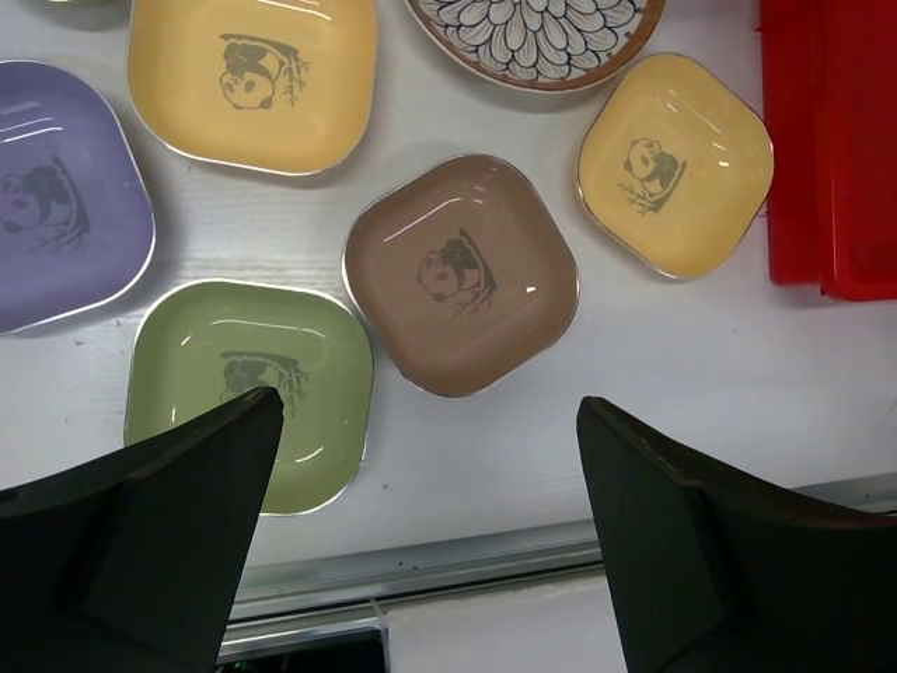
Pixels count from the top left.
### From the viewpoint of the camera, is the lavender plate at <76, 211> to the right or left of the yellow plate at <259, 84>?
left

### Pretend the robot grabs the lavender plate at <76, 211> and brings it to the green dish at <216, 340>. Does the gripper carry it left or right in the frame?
right

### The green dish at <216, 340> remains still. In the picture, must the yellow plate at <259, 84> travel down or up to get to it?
down

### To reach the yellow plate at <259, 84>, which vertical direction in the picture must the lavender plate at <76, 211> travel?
up

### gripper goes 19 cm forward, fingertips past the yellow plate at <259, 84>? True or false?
false

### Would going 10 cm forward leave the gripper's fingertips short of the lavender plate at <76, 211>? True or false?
true

